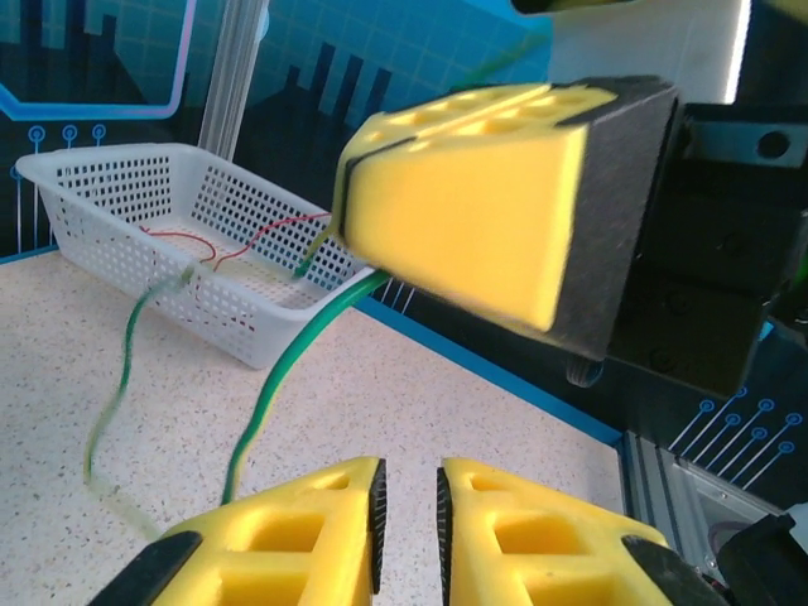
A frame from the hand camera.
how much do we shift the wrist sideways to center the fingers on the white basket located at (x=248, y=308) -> Something like 15.0 cm left.
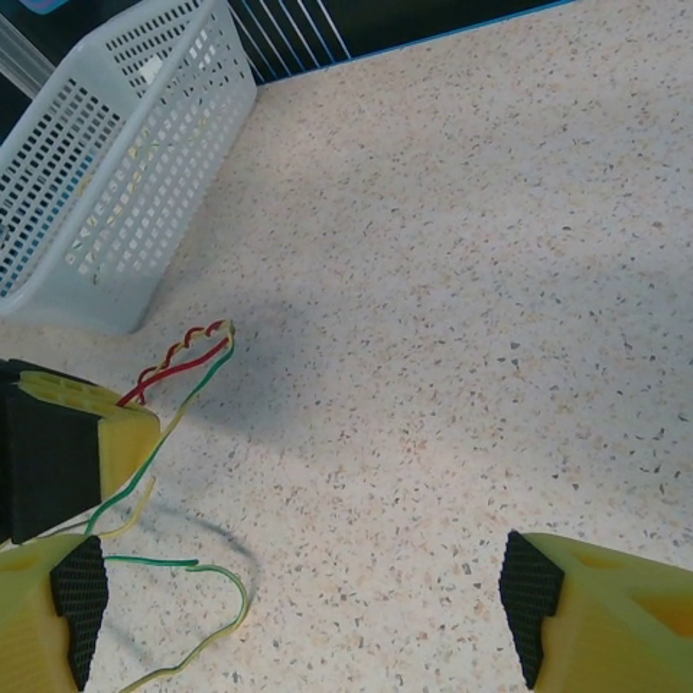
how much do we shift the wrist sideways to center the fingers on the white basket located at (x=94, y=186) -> Something like 13.9 cm left.
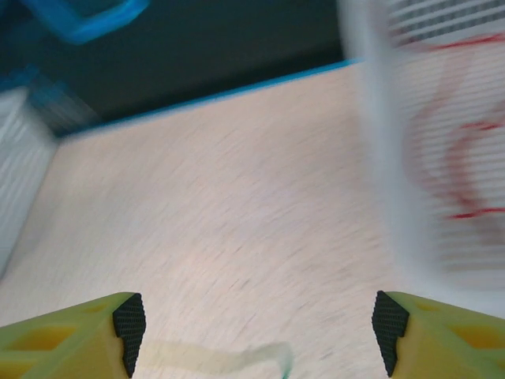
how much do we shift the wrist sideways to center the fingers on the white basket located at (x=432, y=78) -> Something like 19.8 cm right.
